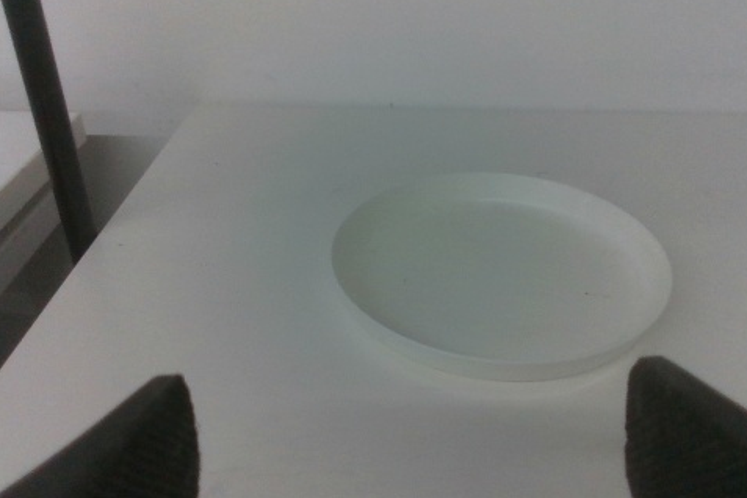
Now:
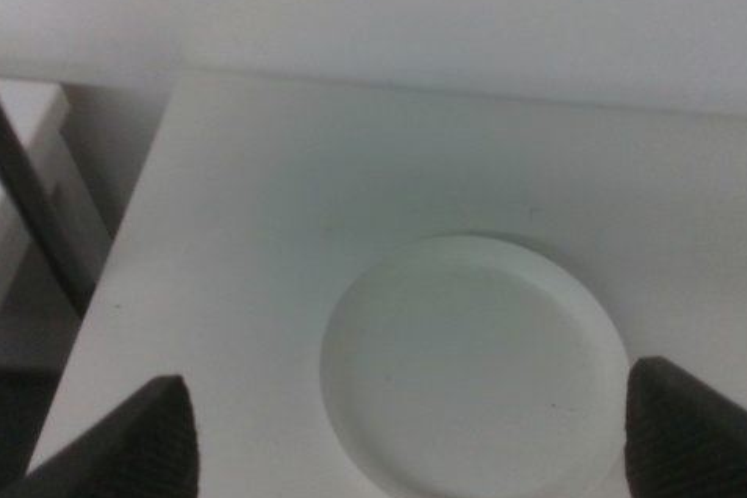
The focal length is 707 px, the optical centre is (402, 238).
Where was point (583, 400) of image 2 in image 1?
[616, 285]
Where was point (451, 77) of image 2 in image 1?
[447, 92]
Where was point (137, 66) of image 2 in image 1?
[152, 109]
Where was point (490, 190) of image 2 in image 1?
[494, 161]
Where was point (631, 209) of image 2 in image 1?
[636, 167]
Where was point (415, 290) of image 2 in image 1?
[427, 220]
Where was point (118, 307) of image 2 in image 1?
[119, 244]
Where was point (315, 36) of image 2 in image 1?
[319, 58]
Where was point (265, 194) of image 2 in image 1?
[272, 171]
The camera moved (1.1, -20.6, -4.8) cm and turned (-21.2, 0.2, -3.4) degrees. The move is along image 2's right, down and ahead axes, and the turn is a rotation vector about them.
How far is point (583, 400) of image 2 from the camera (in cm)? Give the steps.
In image 1: (616, 285)
Lens distortion: small
Without the rotation = (616, 285) rotated by (21.2, -0.2, 3.4) degrees = (627, 30)
Shift in y = 30 - 400 = -370 px
Pixels from centre = 30 - 238 = -208 px
Depth = (focal length * move down - pixels from centre * move ahead) / shift = (707 * (-20.6) - (-208) * (-4.8)) / (-370) = (-14564.2 - 998.4) / (-370) = -15562.6 / (-370) = 42.1 cm
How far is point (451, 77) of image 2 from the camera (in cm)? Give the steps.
In image 1: (447, 92)
Lens distortion: small
Without the rotation = (447, 92) rotated by (21.2, -0.2, 3.4) degrees = (470, -215)
Shift in y = -215 - 77 = -292 px
Pixels from centre = -215 - 238 = -453 px
Depth = (focal length * move down - pixels from centre * move ahead) / shift = (707 * (-20.6) - (-453) * (-4.8)) / (-292) = (-14564.2 - 2174.4) / (-292) = -16738.6 / (-292) = 57.3 cm
